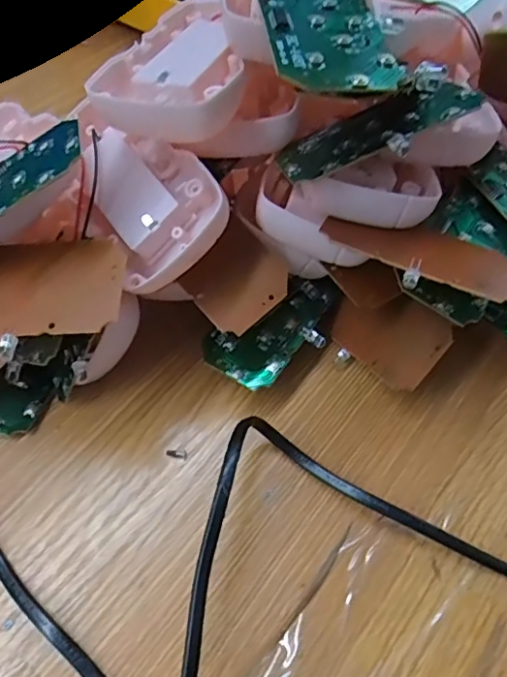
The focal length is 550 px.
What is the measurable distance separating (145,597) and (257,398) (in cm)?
9.1

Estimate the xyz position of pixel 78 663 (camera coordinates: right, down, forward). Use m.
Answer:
(-0.060, 0.111, 0.190)

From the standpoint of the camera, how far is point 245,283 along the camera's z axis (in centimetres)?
22.5

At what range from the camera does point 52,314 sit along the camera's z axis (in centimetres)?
19.0

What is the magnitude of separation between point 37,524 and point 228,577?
77 millimetres

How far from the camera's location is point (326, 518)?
0.728 ft

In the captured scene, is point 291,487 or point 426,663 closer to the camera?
point 426,663

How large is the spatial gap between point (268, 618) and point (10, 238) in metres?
0.172

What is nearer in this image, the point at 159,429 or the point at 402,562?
the point at 402,562

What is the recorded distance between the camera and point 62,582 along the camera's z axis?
20.6 cm

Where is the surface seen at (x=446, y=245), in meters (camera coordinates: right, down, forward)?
(0.077, -0.037, 0.216)

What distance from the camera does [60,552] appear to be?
0.696ft

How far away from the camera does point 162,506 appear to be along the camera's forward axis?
0.223 metres

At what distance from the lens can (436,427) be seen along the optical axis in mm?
244

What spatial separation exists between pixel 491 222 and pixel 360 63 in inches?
3.94

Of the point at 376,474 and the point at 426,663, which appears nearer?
the point at 426,663

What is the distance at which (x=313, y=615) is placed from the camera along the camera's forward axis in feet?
0.660

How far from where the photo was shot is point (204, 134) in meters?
0.189

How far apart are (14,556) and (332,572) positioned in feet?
0.396

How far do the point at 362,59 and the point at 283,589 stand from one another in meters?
0.186

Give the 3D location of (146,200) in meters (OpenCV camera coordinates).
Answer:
(-0.041, -0.053, 0.211)
